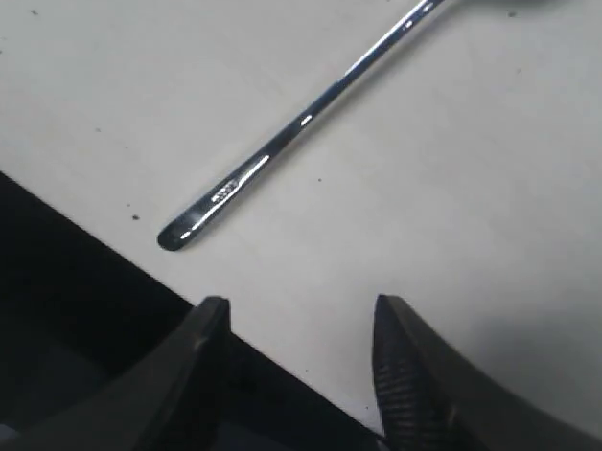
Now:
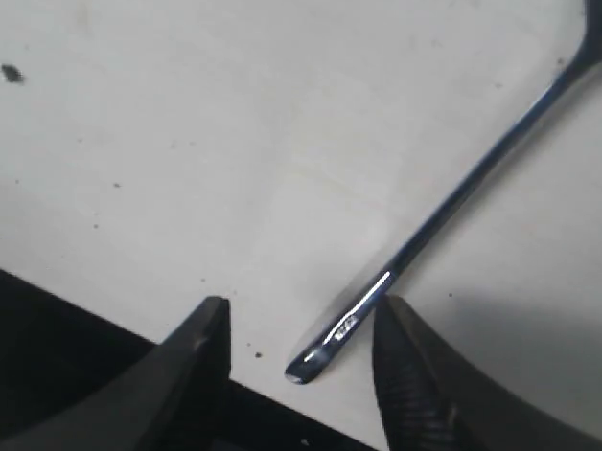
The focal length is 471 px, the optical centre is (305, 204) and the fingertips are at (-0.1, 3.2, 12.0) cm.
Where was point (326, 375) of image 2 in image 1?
[196, 245]
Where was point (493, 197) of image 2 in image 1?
[367, 96]
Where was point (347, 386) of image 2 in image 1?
[215, 259]
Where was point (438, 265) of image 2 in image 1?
[313, 152]
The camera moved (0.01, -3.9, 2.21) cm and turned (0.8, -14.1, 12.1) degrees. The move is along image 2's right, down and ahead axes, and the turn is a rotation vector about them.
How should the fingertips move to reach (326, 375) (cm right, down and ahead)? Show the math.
Same point in image 1: (196, 245)
Lens distortion: small
Without the rotation = (196, 245) rotated by (-0.8, 14.1, -12.1) degrees = (324, 260)
Parallax in y = 260 - 375 = -115 px
Pixels from centre = 260 - 204 = 56 px
Depth = (focal length * move down - pixels from centre * move ahead) / parallax = (471 * (-3.9) - 56 * 2.21) / (-115) = (-1836.9 - 123.76) / (-115) = -1960.66 / (-115) = 17.0 cm
Right of the camera = (x - centre x) * depth / focal length = (326 - 305) * 17.0 / 471 = 0.8 cm
Down from the camera = (y - centre y) * depth / focal length = (375 - 204) * 17.0 / 471 = 6.2 cm
From the fingertips = (right, down, depth) - fingertips = (0.8, 6.2, 17.0) - (-0.1, 3.2, 12.0) = (0.9, 3.0, 5.0) cm
Between the fingers? no
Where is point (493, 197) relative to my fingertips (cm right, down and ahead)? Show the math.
Same point in image 1: (367, 96)
Lens distortion: small
Without the rotation = (367, 96) rotated by (-0.8, 14.1, -12.1) degrees = (465, 73)
Parallax in y = 73 - 197 = -124 px
Pixels from centre = 73 - 204 = -131 px
Depth = (focal length * move down - pixels from centre * move ahead) / parallax = (471 * (-3.9) - (-131) * 2.21) / (-124) = (-1836.9 - (-289.51)) / (-124) = -1547.39 / (-124) = 12.5 cm
Right of the camera = (x - centre x) * depth / focal length = (493 - 305) * 12.5 / 471 = 5.0 cm
Down from the camera = (y - centre y) * depth / focal length = (197 - 204) * 12.5 / 471 = -0.2 cm
From the fingertips = (right, down, depth) - fingertips = (5.0, -0.2, 12.5) - (-0.1, 3.2, 12.0) = (5.1, -3.4, 0.5) cm
Between the fingers? no
